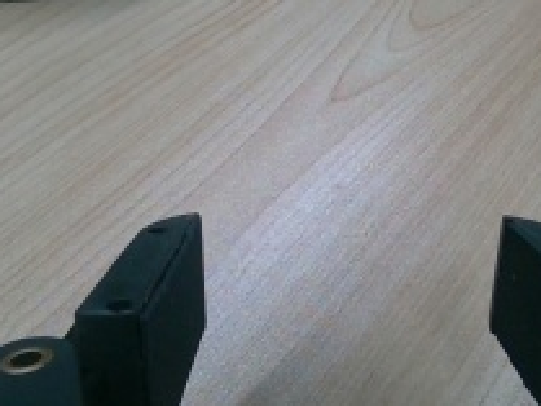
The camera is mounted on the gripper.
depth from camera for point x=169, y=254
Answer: 0.085 metres
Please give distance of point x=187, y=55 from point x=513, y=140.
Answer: 0.106 metres
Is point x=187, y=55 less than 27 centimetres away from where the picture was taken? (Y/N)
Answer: Y
